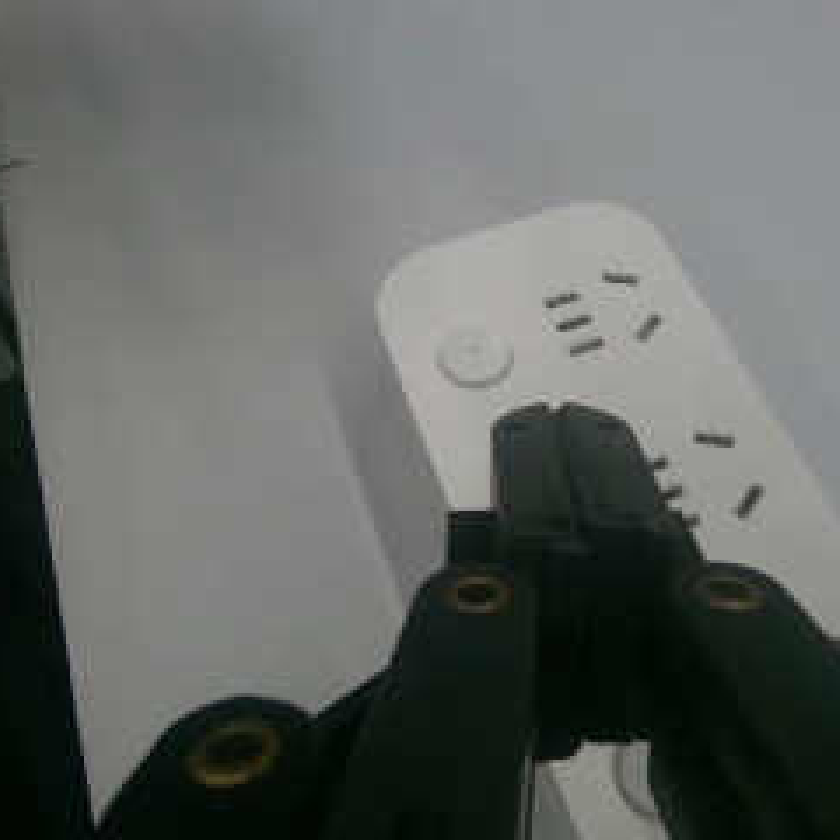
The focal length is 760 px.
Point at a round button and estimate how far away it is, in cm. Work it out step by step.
Position in the image: (477, 351)
Opposite edges: (443, 373), (505, 342)
Apparent span = sqrt((505 - 443)^2 + (373 - 342)^2) = 69 px
Physical span ≈ 1.5 cm
Distance from the camera = focal length * physical span / apparent span = 760 * 1.5 / 69 = 16.5 cm
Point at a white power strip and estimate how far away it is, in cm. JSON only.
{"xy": [554, 306], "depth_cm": 16.5}
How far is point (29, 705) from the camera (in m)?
0.202
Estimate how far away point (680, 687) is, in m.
0.063
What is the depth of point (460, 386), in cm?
15.6
